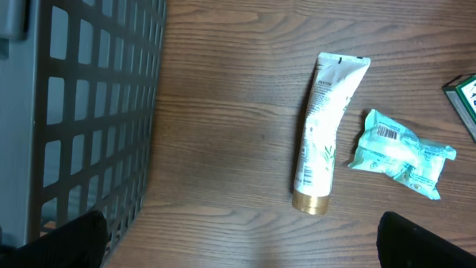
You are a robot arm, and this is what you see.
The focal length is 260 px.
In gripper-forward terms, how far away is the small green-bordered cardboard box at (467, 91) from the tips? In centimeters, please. 24.1 centimeters
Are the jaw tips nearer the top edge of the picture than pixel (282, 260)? Yes
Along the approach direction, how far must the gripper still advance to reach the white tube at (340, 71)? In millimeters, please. 241 millimeters
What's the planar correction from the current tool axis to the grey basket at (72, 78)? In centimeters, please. Left: 9.8 centimeters, up: 3.5 centimeters
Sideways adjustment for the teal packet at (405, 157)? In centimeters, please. Right: 21.0 centimeters
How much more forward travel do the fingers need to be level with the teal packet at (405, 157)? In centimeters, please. 20.5 centimeters
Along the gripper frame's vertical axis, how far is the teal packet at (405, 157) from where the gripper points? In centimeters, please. Down: 9.4 centimeters
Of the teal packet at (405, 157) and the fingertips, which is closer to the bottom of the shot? The fingertips
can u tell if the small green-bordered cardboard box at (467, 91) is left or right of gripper Right
